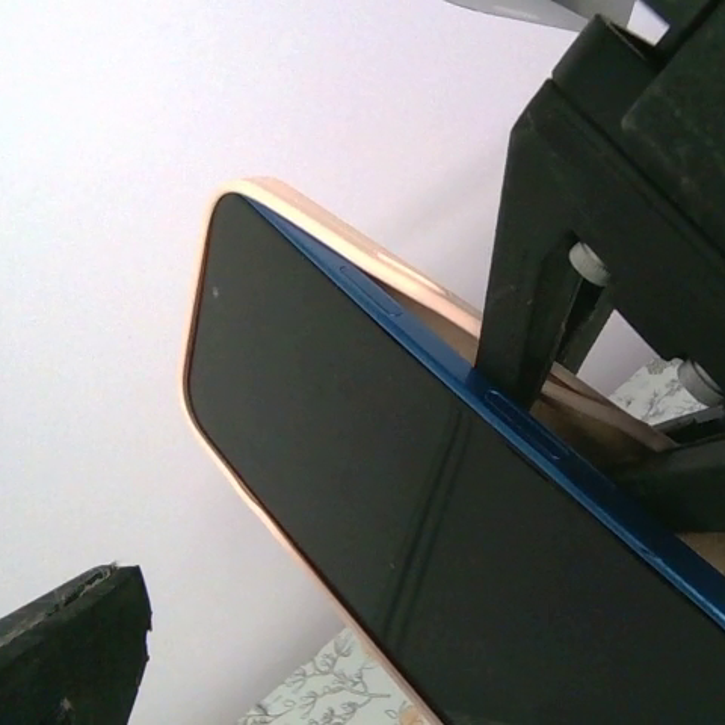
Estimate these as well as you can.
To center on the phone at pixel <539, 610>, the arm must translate right.
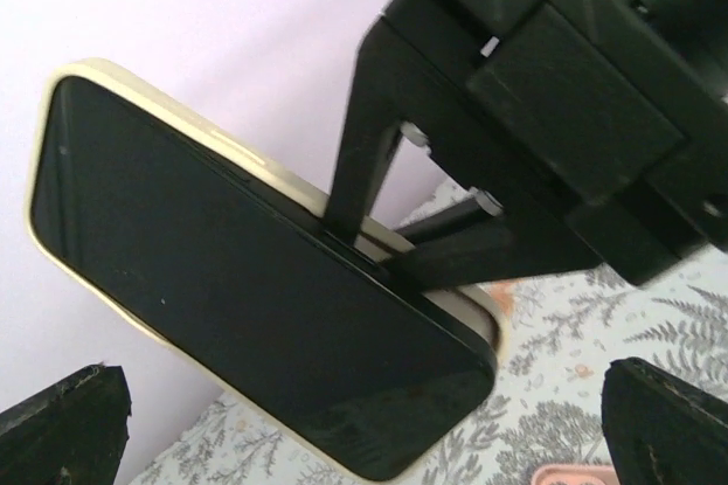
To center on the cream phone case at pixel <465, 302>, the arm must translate right.
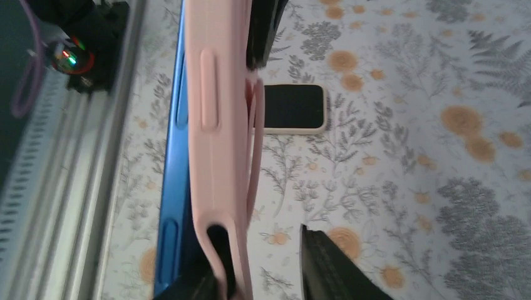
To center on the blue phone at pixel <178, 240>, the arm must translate left.
